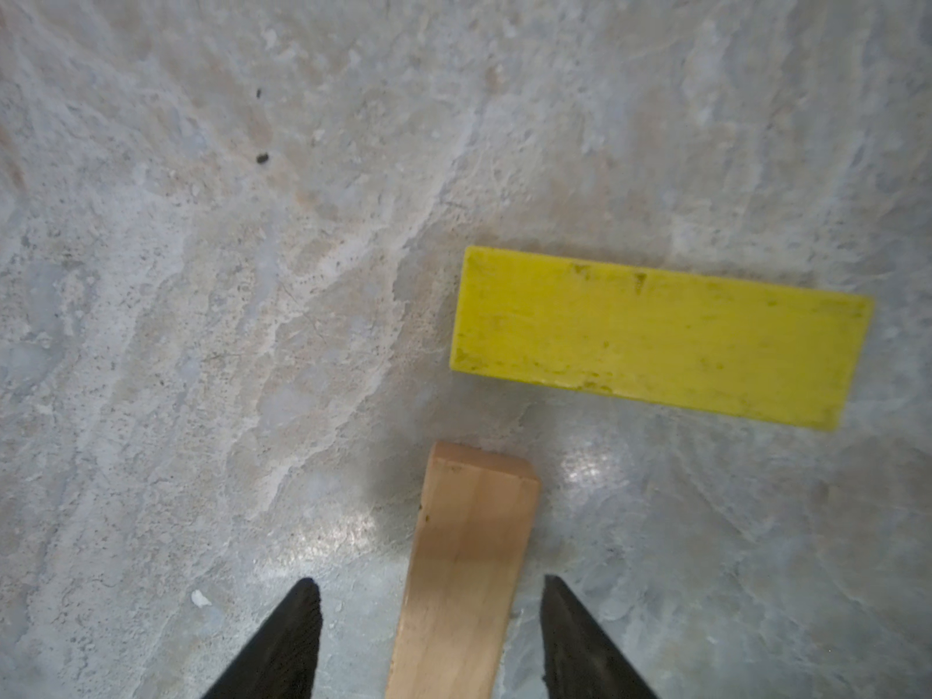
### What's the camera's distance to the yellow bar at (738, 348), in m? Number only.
0.091

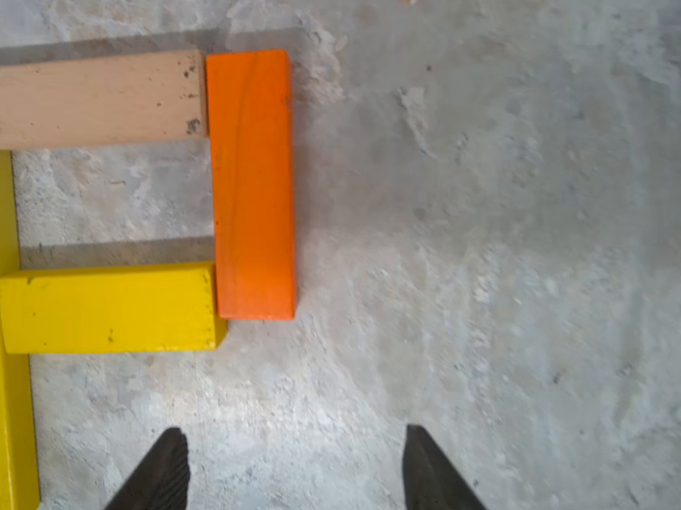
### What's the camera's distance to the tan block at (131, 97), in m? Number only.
0.158

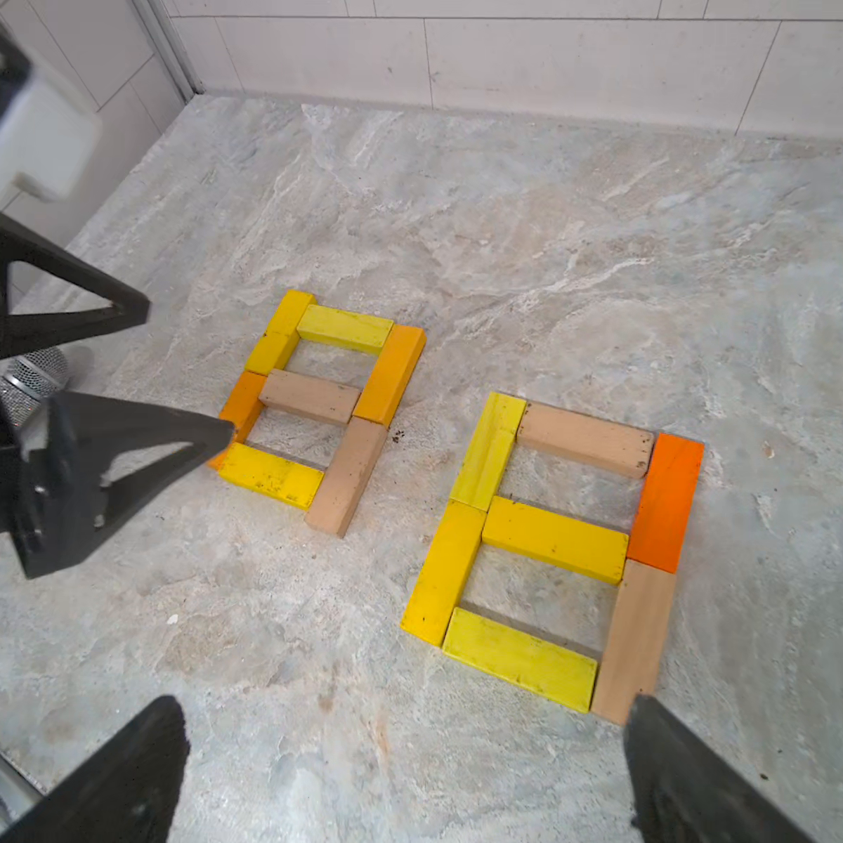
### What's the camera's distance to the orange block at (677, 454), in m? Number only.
0.327

